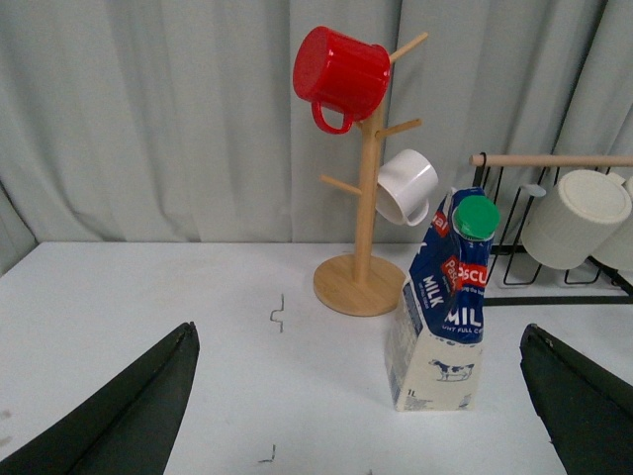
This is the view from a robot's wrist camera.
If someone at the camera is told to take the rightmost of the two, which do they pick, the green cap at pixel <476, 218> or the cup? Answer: the green cap
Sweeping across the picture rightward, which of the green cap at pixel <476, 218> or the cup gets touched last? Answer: the green cap
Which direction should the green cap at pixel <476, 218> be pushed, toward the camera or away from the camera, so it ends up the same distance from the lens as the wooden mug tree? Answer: away from the camera
